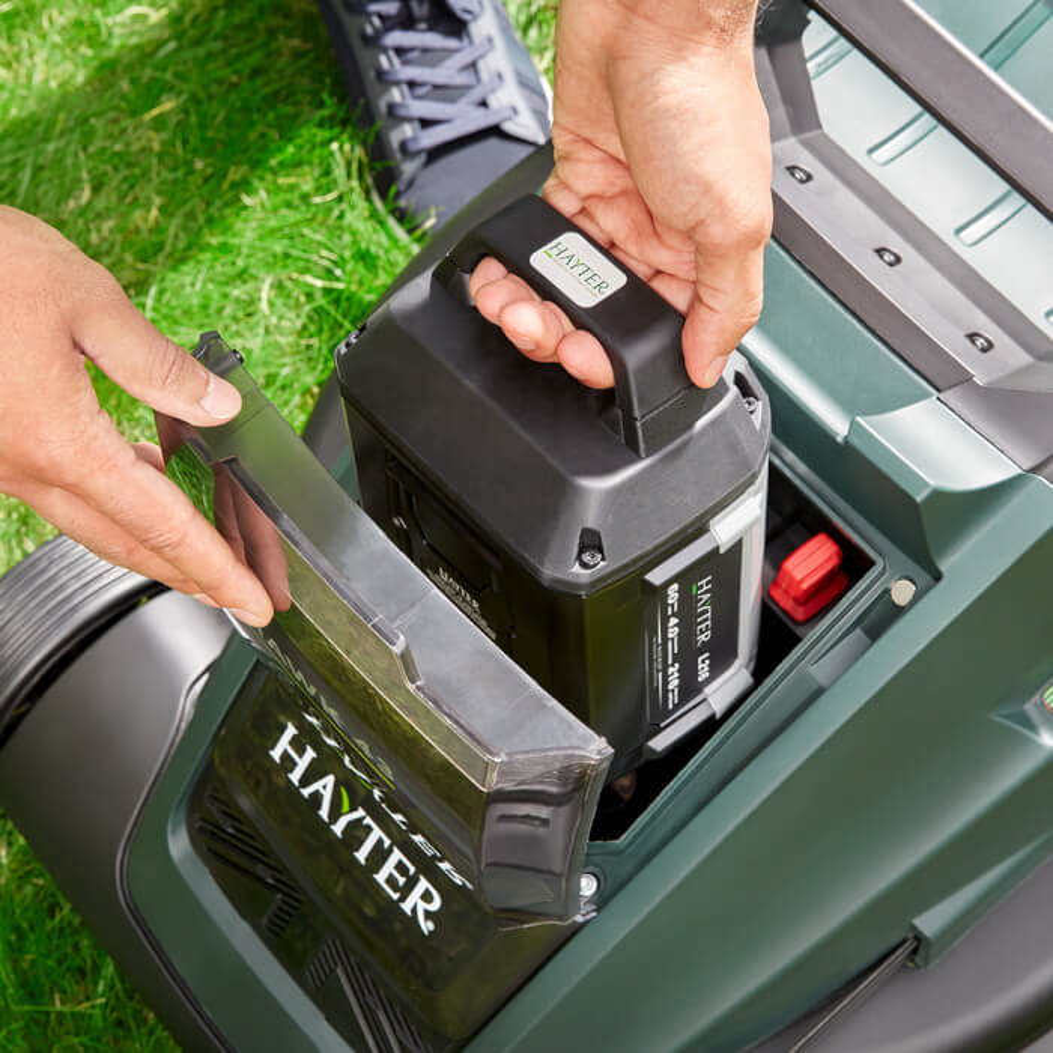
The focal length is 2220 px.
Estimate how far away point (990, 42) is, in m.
0.977
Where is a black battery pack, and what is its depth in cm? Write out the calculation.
Pixel: (572, 485)
Endpoints: (432, 268), (716, 715)
Span in the image = sqrt((716 - 432)^2 + (715 - 268)^2) = 530 px
Actual span ≈ 19.3 cm
Distance from the camera = focal length * actual span / span in the image = 2220 * 19.3 / 530 = 80.8 cm
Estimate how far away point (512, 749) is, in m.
0.725
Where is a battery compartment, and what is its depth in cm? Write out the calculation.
Pixel: (770, 646)
Endpoints: (617, 838), (828, 513)
Span in the image = sqrt((828 - 617)^2 + (838 - 513)^2) = 387 px
Actual span ≈ 16.0 cm
Distance from the camera = focal length * actual span / span in the image = 2220 * 16.0 / 387 = 91.8 cm
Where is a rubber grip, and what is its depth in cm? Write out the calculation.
Pixel: (605, 318)
Endpoints: (497, 212), (695, 414)
Span in the image = sqrt((695 - 497)^2 + (414 - 212)^2) = 283 px
Actual span ≈ 10.1 cm
Distance from the camera = focal length * actual span / span in the image = 2220 * 10.1 / 283 = 79.2 cm
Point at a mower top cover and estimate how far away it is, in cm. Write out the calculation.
Pixel: (388, 676)
Endpoints: (199, 346), (569, 915)
Span in the image = sqrt((569 - 199)^2 + (915 - 346)^2) = 679 px
Actual span ≈ 23.4 cm
Distance from the camera = focal length * actual span / span in the image = 2220 * 23.4 / 679 = 76.5 cm
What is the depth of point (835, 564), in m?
0.867
